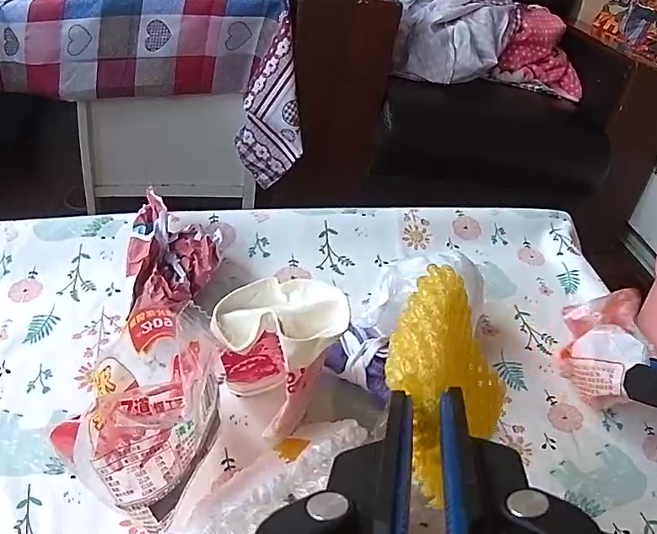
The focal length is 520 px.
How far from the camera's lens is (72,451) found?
0.156 metres

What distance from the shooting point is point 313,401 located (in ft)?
0.818

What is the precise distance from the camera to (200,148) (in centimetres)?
101.0

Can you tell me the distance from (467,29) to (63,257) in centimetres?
96.1

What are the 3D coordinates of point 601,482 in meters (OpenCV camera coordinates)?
(0.138, 0.113, 0.226)

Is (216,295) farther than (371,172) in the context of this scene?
No

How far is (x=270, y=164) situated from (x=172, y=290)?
732mm

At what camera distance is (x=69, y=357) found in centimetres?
25.4

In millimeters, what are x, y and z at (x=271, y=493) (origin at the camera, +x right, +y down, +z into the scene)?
(-23, 83, 180)

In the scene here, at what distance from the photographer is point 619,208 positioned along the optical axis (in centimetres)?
117.5

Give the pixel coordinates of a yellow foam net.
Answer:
(440, 353)

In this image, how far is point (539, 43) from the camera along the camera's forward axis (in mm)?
1088

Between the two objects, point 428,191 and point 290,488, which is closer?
point 290,488

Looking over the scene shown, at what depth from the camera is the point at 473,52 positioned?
3.254 feet

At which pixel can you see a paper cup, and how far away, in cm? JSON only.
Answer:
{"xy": [278, 328], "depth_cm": 18.1}

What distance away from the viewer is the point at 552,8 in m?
1.327

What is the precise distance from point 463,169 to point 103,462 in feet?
3.152

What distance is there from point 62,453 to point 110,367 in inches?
1.74

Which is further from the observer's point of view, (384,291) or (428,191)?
(428,191)
